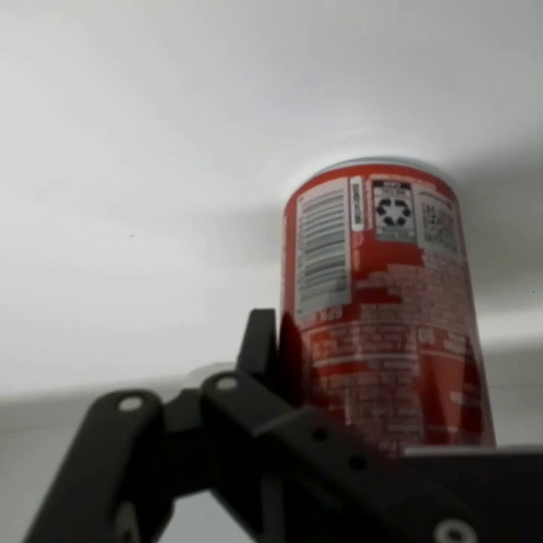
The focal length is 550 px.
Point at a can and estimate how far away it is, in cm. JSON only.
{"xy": [381, 360], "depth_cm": 13.1}
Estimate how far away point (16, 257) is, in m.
0.208
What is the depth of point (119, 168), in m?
0.163
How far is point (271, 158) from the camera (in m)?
0.158
